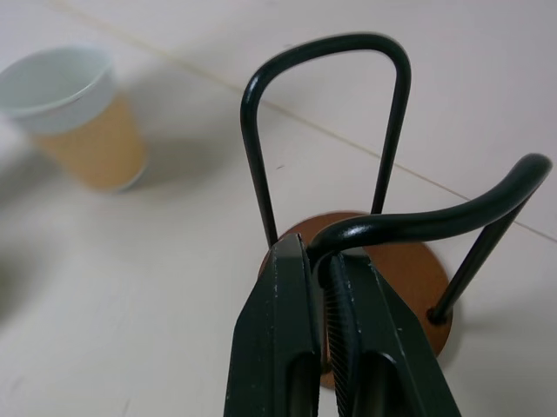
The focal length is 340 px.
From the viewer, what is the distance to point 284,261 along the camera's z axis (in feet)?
0.250

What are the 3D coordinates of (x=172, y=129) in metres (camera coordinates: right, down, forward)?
(-0.089, -0.070, 0.301)

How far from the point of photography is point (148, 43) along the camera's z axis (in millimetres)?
385

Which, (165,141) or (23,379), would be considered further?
(165,141)

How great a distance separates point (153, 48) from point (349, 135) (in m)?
0.251

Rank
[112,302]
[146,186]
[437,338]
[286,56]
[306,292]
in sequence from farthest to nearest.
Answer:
[146,186], [112,302], [437,338], [286,56], [306,292]

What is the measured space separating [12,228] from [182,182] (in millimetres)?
131

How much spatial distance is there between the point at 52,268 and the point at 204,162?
130 millimetres

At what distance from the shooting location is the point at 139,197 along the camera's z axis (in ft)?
0.858

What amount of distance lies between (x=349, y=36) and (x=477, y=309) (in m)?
0.164

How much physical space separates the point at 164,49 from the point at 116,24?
99 millimetres

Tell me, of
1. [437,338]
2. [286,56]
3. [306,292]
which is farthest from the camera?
[437,338]

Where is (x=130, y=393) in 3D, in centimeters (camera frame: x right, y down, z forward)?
(-7.7, 9.8, 18.1)

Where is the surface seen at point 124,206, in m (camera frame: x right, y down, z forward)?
(-0.113, -0.002, 0.259)

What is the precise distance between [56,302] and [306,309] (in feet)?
0.699

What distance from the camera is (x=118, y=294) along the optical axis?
0.705ft

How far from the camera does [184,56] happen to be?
1.190 ft

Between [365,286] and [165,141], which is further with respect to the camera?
[165,141]

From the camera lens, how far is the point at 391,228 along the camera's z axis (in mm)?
72

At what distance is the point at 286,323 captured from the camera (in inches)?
2.45

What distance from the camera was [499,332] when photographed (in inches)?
7.11

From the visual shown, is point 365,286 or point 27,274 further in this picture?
point 27,274

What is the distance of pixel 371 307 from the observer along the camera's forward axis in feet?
0.217
